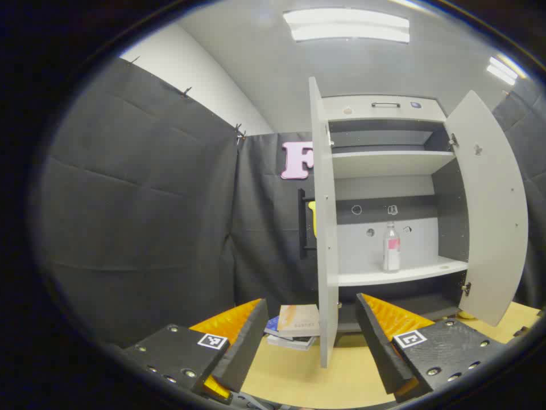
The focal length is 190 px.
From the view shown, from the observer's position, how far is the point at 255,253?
55.8 centimetres

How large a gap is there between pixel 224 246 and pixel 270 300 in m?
0.255

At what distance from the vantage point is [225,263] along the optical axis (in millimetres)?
594

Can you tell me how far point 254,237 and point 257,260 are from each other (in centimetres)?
8.3

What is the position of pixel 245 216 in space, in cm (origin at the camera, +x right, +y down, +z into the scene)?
(-8.9, 4.0, 58.6)

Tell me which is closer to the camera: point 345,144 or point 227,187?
point 345,144

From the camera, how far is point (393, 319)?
73 millimetres

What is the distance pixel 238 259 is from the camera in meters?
0.574

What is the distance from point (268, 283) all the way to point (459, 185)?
2.026 feet

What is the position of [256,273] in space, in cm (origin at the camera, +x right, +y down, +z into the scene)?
(-6.1, 24.6, 54.8)

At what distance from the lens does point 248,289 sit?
0.549m

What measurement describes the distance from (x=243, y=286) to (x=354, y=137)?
60.5cm

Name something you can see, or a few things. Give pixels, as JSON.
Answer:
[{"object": "table", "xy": [305, 376]}, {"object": "clear bottle", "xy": [391, 247]}]

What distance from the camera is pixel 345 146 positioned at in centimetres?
38.7

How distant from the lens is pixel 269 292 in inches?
20.70

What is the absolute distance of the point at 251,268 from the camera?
1.820ft
